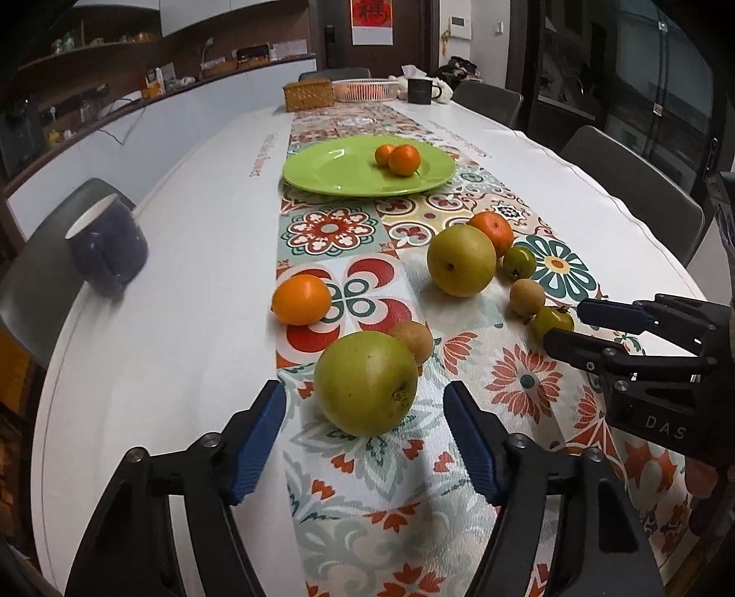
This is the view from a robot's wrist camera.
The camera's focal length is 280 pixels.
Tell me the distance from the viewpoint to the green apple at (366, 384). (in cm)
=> Looks like 11.1 cm.
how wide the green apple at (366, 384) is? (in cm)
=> roughly 4.7 cm
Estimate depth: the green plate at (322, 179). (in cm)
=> Depth: 31.5 cm.
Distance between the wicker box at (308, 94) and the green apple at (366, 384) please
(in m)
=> The distance is about 0.943 m.
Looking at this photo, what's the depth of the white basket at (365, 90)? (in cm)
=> The depth is 74.0 cm.
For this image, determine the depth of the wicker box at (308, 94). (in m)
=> Approximately 0.692 m.
